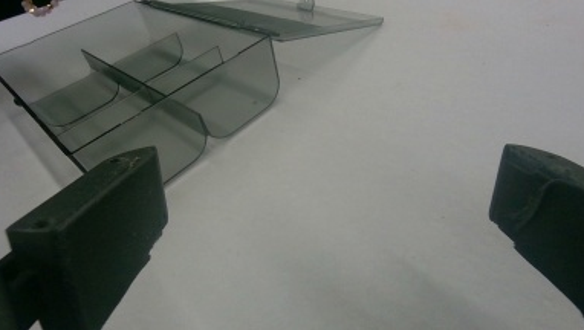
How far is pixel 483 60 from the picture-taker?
0.216 m

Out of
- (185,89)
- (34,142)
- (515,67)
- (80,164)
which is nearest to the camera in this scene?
(80,164)

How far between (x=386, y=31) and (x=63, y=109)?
0.861 feet

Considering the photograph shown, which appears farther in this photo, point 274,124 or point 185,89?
point 274,124

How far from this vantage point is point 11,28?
43.9 centimetres

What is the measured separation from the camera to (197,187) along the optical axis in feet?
0.586

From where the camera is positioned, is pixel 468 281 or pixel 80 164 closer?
pixel 468 281

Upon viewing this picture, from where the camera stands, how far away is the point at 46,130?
0.161 metres

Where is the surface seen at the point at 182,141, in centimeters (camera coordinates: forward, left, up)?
(18.1, 5.9, 1.3)

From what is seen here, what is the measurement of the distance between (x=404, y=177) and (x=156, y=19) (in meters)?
0.247

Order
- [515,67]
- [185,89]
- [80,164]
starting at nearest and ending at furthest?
[80,164] → [185,89] → [515,67]

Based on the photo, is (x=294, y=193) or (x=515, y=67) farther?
(x=515, y=67)

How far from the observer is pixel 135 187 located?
2.70 inches

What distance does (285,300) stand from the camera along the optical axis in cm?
12.8

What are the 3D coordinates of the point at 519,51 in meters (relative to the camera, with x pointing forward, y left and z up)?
(0.218, -0.154, 0.078)

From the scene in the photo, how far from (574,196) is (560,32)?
0.231 m

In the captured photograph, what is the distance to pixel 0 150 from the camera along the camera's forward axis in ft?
0.784

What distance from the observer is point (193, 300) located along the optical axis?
0.443 ft

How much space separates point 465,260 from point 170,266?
0.123 meters

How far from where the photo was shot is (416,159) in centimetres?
16.6

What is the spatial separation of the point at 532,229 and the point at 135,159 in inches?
3.55

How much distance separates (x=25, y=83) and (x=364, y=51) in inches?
10.32

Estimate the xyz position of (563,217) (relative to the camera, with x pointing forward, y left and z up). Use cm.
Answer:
(6.7, -5.6, -1.1)
